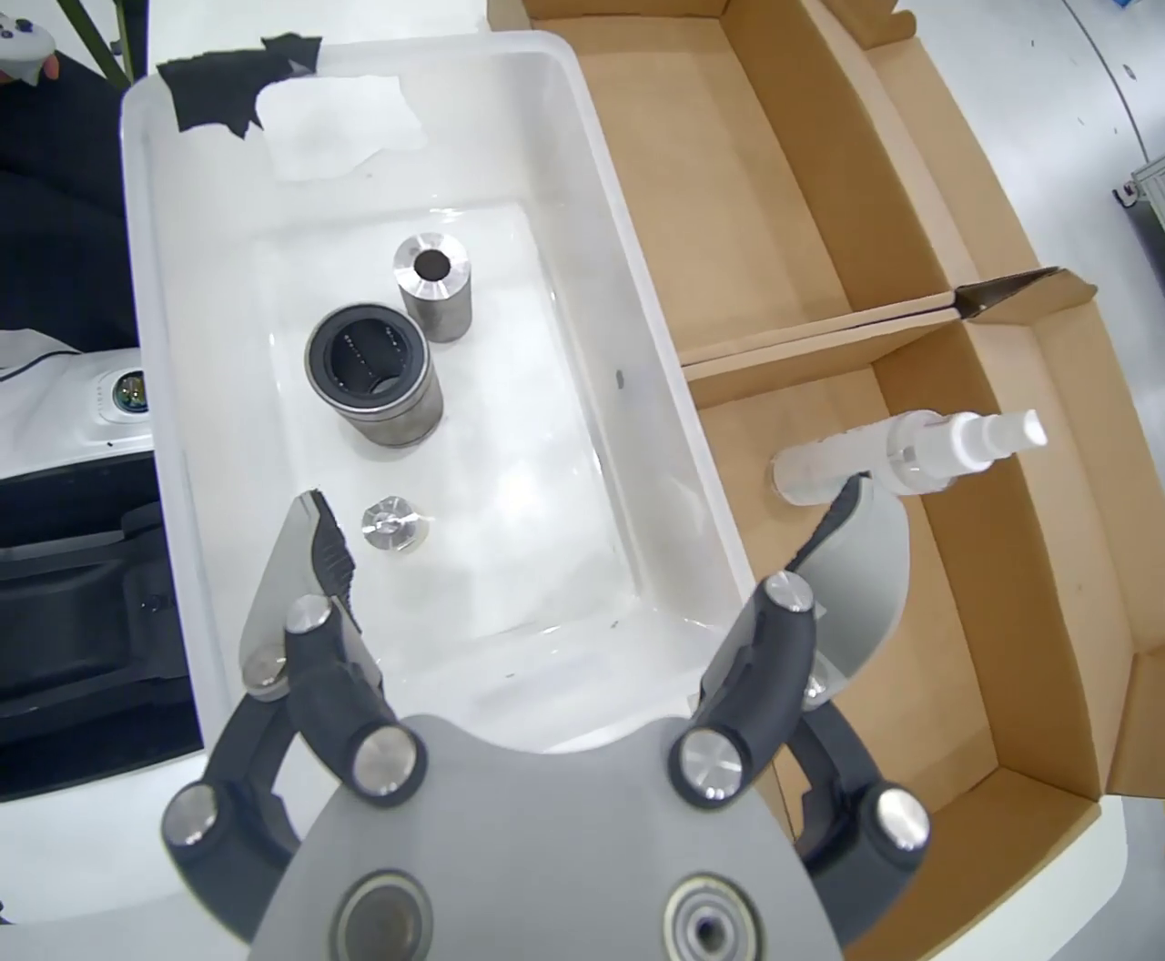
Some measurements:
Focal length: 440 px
[request] To get the black-lined bearing more centred, should the arm rotate the camera a bit left? Answer in JSON.
[reply] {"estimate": "yes"}
[request] Is there more horizontal room between the black-lined bearing and the left edge of the photo than between it and the right edge? Answer in JSON.
[reply] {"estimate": "no"}
